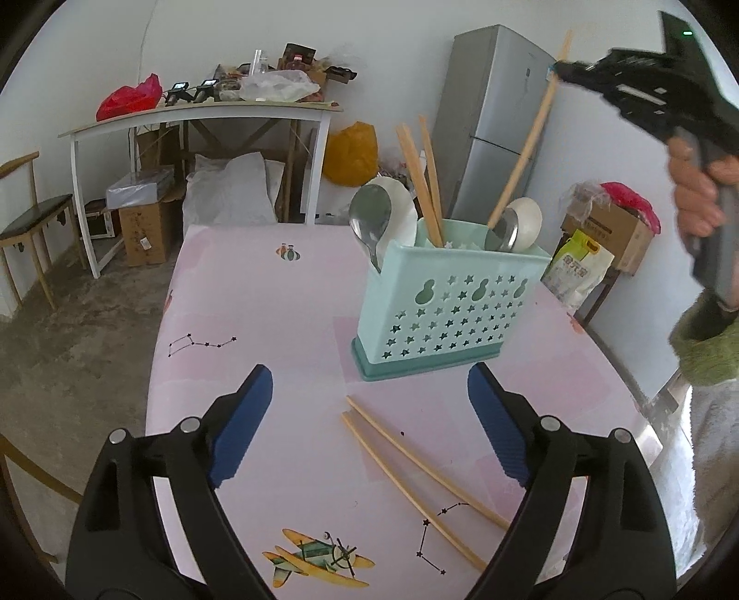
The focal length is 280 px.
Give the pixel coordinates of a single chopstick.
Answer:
(531, 139)

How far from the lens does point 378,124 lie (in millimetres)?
1863

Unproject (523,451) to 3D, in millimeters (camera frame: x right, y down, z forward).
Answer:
(43, 45, 63)

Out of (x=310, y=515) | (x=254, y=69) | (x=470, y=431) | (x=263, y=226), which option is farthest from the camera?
(x=254, y=69)

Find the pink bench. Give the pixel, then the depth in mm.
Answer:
(259, 296), 333 mm

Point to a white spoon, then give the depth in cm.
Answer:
(402,208), 23.0 cm

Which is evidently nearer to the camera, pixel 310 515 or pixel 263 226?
pixel 310 515

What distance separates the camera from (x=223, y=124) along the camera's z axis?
4.987 ft

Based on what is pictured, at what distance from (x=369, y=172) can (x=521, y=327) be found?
1.533 m

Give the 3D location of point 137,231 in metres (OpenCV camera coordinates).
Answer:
(-1.054, -0.284, 0.933)

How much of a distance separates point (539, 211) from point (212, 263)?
16.51 inches

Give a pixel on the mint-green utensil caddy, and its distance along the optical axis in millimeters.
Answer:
(430, 296), 222 millimeters

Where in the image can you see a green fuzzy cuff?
[707,346]

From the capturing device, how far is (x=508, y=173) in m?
1.702

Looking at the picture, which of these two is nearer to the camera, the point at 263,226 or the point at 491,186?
the point at 263,226

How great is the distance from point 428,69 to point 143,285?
91.70 inches

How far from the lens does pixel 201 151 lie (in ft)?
5.033

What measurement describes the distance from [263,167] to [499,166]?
149.0cm

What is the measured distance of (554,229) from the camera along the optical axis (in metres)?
1.658

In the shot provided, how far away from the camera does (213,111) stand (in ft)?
2.134

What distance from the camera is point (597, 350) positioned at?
37.5 centimetres

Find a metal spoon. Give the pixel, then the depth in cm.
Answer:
(370, 217), 21.3 cm

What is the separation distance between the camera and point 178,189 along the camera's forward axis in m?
1.060
